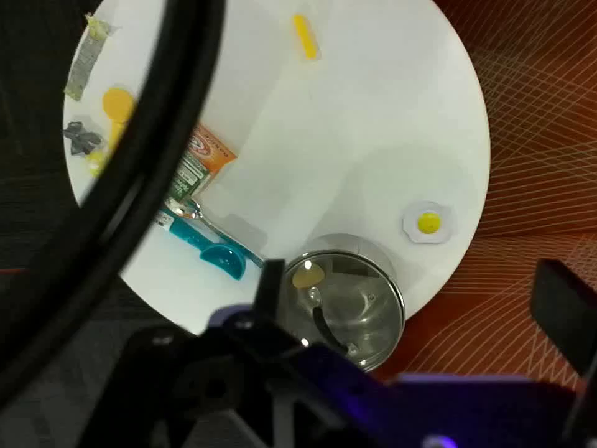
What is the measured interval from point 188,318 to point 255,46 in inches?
15.59

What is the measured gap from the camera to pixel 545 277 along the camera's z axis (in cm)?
14.9

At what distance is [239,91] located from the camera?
1.779 feet

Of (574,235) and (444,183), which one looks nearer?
(444,183)

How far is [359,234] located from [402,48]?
0.734 ft

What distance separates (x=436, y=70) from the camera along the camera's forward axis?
48.7 centimetres

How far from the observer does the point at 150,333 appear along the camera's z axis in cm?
10.8

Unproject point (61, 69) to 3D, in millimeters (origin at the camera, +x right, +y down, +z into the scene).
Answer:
(-725, -474, 1444)

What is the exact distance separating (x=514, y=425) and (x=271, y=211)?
20.33 inches

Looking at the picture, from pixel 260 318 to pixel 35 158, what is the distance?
1699 millimetres

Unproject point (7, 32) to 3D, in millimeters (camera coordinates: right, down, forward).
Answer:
(-879, -581, 1435)

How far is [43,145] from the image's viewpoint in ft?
5.062

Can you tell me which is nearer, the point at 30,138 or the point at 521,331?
the point at 521,331

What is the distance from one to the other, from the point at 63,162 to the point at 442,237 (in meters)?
1.395

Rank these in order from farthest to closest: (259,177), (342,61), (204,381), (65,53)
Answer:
(65,53)
(259,177)
(342,61)
(204,381)

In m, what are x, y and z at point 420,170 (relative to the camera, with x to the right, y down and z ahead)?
(0.144, -0.063, 0.532)

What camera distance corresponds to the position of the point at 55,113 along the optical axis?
149.5cm

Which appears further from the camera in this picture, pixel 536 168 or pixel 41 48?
pixel 41 48

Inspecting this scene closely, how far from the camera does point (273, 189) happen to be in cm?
57.9

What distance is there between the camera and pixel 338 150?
0.544m

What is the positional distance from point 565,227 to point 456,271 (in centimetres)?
21.6

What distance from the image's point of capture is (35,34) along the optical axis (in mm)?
1421

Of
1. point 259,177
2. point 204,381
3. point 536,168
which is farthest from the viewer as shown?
point 536,168
